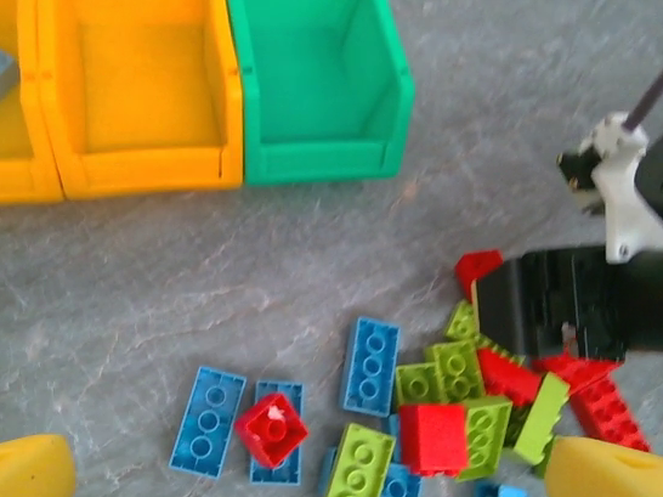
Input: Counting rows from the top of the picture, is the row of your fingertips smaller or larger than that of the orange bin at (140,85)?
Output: larger
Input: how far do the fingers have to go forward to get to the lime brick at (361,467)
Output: 149 mm
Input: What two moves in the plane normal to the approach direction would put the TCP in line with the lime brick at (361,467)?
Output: 33 mm to the right / 163 mm down
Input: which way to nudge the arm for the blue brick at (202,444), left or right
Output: left
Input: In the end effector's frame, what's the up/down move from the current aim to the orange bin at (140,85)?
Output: 47 mm up
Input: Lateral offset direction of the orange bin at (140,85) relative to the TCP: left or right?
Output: left
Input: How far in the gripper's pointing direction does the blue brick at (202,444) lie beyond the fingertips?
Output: 156 mm
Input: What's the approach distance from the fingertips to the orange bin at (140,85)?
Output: 340 mm
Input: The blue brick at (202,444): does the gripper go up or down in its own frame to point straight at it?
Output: down
